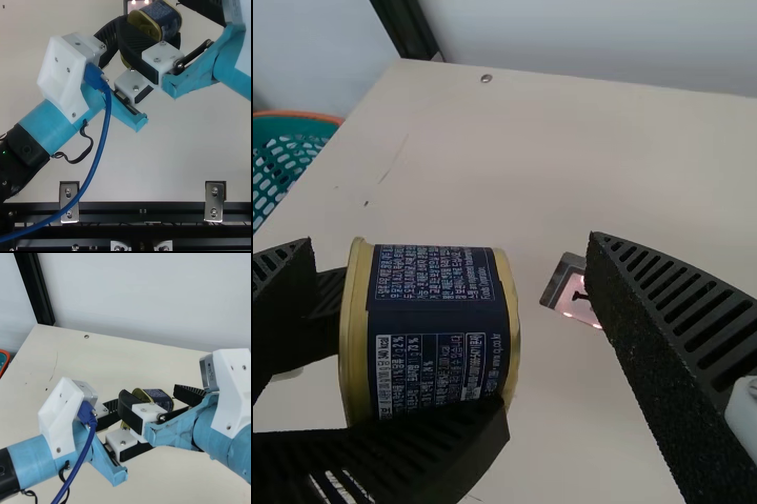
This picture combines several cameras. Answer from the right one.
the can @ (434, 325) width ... 52 millimeters
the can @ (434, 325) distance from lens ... 119 millimeters
